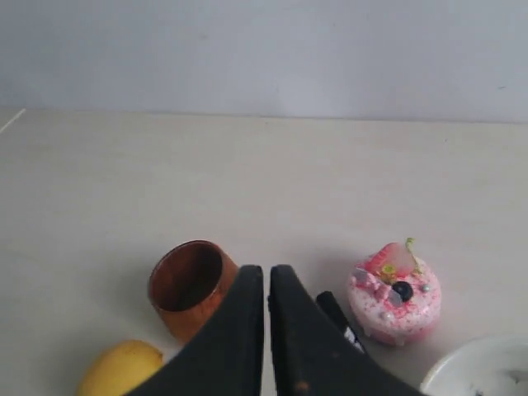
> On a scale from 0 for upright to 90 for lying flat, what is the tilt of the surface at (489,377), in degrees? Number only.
19
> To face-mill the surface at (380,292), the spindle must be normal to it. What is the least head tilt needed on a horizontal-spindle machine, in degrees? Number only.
60
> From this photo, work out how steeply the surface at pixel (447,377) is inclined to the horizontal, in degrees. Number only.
69
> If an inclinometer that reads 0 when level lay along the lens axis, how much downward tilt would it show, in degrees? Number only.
43
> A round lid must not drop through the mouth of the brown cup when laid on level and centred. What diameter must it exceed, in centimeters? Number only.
6.4
